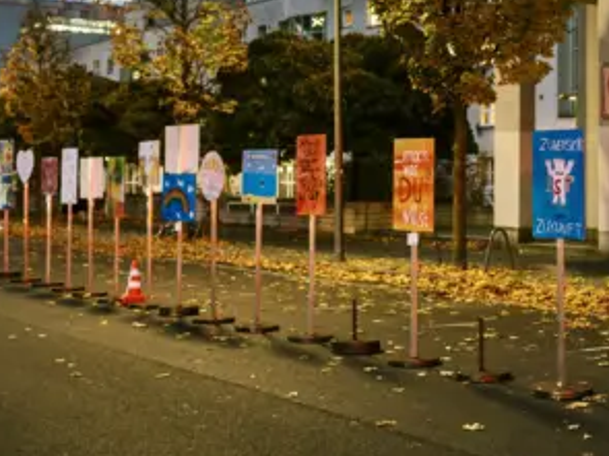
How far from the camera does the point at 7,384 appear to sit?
11.1 meters

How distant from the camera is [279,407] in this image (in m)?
9.48

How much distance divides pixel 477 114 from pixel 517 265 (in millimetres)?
31788

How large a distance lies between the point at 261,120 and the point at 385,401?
34.8m

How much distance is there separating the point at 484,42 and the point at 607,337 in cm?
956

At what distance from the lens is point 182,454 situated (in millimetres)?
7931

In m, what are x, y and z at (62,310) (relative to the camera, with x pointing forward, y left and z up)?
(17.63, 3.51, -1.21)

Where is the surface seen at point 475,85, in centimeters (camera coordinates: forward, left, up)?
(2186, -339, 284)

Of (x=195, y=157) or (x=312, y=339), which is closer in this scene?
(x=312, y=339)

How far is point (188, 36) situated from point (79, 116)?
10780 millimetres

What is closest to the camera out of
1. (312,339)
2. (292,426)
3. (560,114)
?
(292,426)

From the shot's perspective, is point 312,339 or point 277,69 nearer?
point 312,339

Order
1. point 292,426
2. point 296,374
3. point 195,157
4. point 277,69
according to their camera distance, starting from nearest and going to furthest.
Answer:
point 292,426 → point 296,374 → point 195,157 → point 277,69

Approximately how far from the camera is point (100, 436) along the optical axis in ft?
28.3

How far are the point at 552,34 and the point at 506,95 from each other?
798 centimetres

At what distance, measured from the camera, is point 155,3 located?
3516cm

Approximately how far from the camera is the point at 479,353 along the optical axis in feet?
35.2

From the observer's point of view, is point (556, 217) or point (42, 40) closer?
point (556, 217)

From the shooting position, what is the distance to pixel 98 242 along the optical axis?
120 feet

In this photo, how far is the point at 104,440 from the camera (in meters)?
8.49

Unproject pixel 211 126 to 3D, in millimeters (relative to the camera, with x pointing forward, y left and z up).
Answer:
(43422, 3423, 3878)

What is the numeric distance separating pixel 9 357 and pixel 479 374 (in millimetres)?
5260

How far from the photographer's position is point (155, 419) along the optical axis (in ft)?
30.0
